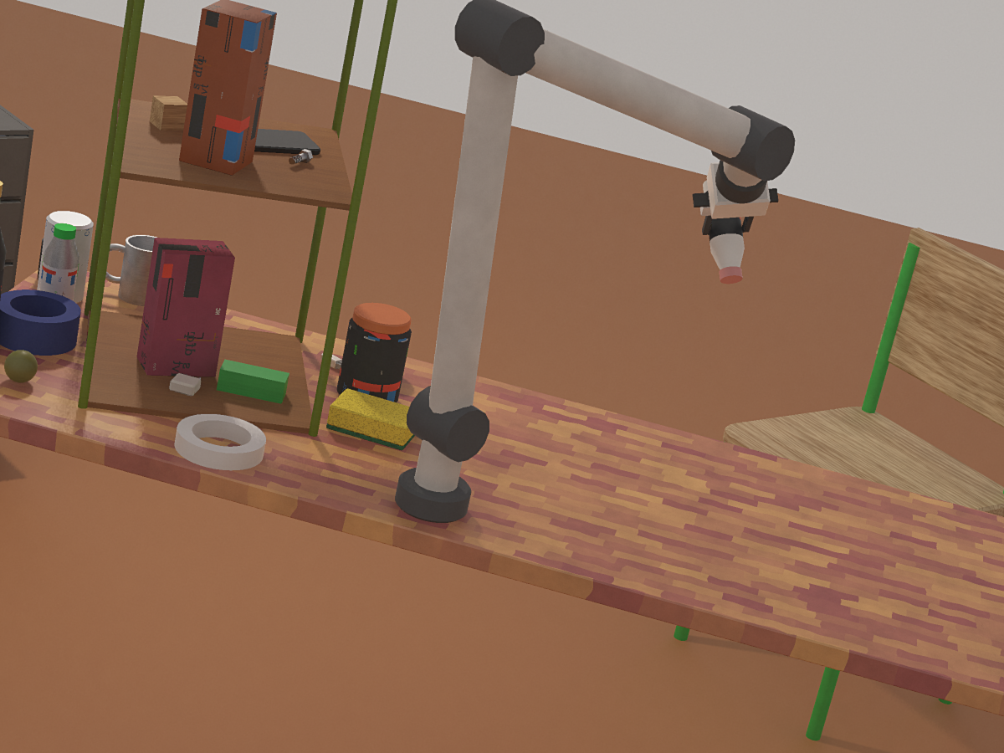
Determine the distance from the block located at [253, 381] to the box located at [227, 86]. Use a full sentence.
Taking depth into account, the block located at [253, 381] and the box located at [227, 86] are 0.42 m apart.
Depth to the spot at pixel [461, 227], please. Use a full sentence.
The spot at pixel [461, 227] sits 2.67 m from the camera.
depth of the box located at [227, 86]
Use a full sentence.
Relative to the camera, the box located at [227, 86] sits at a depth of 2.83 m.
